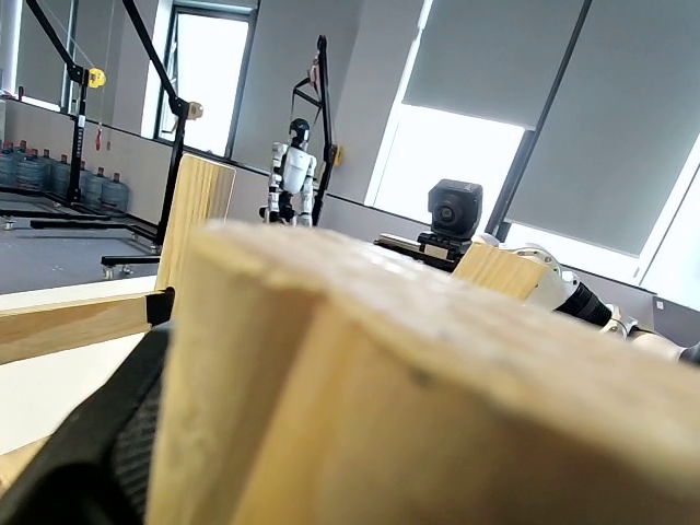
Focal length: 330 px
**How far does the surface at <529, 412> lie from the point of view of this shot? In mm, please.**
53 millimetres.

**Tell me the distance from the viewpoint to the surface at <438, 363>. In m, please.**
0.062 metres.

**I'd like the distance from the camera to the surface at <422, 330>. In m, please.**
0.068 metres.

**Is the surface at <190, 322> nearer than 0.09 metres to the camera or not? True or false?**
True.

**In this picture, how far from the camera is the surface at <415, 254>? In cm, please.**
26.5 centimetres.

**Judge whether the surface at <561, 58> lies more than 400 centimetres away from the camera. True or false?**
False.

